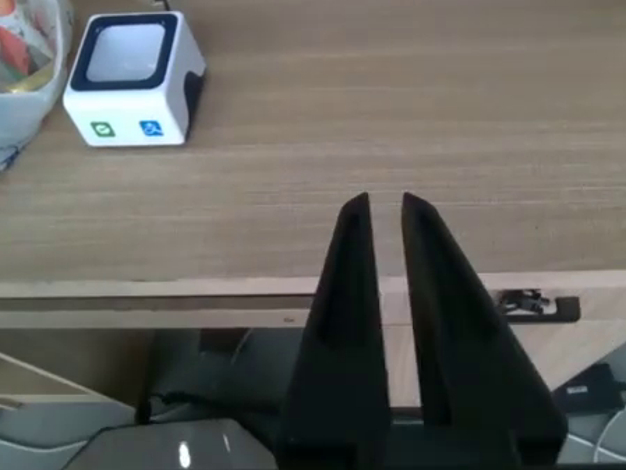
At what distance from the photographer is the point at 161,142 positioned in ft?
1.349

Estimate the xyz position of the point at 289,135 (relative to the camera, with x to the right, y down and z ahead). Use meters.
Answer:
(-0.021, -0.093, 0.427)

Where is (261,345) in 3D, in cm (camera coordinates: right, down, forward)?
(-10.9, 23.6, 98.6)

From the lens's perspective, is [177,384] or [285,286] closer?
[285,286]

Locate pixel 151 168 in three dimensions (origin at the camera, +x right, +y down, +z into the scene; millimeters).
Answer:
(-143, -60, 414)

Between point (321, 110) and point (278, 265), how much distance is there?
0.176 meters

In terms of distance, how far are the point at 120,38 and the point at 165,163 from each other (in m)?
0.115

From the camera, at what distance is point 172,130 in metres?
0.397

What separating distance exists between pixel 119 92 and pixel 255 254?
0.170 metres

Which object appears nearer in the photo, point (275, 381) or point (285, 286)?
point (285, 286)

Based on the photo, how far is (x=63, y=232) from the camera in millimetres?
380

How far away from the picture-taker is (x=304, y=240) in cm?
36.2

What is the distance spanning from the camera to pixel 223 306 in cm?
38.6

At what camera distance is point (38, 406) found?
96.8 centimetres

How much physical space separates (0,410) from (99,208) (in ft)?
2.750

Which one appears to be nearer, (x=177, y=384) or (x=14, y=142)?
(x=14, y=142)

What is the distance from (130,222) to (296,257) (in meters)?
0.142

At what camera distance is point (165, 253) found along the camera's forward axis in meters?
0.363

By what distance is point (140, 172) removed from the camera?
0.411 m

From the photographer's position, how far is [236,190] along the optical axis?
39.4cm

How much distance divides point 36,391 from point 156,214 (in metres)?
0.720
